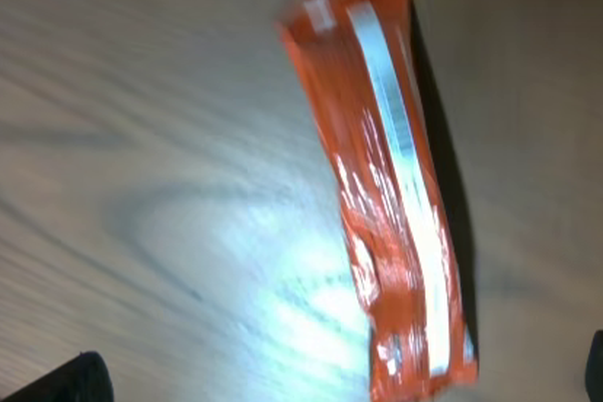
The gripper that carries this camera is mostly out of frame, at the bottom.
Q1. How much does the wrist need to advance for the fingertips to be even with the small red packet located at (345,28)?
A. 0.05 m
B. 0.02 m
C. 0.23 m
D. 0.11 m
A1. D. 0.11 m

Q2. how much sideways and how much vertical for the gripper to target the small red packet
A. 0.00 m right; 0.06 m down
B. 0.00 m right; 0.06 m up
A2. B. 0.00 m right; 0.06 m up

